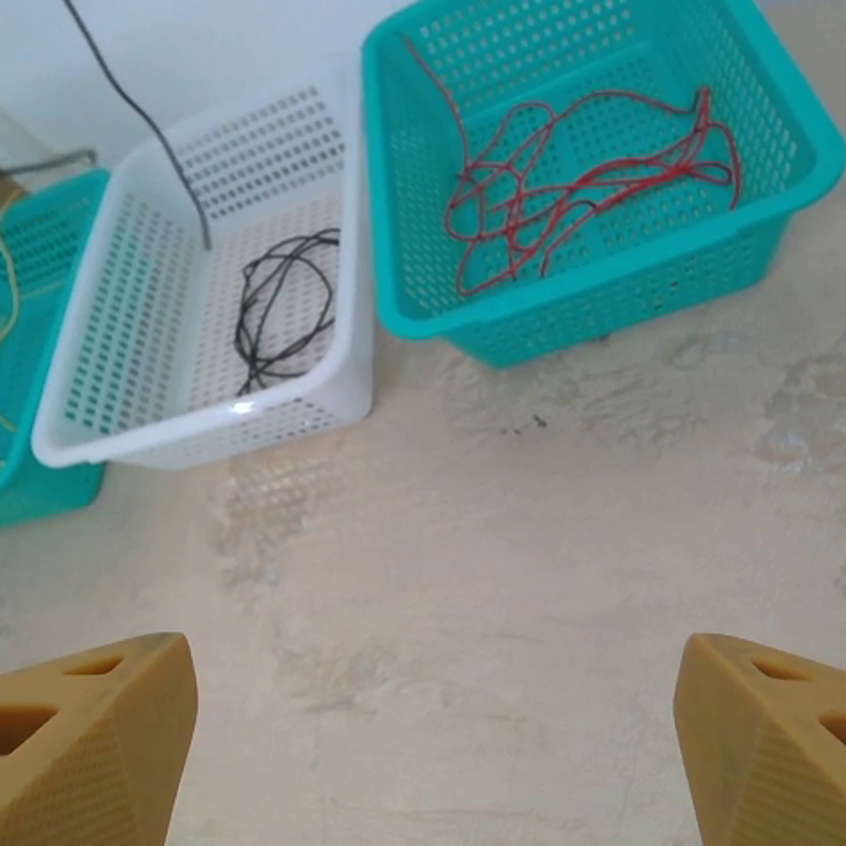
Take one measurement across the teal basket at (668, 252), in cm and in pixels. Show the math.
Actual size ≈ 28.6 cm
Edge pixels: (371, 182), (845, 161)
Size in pixels = √((845 − 371)² + (182 − 161)²) = 474 px
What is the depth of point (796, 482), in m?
0.384
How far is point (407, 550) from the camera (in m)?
0.462
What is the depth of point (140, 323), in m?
0.615
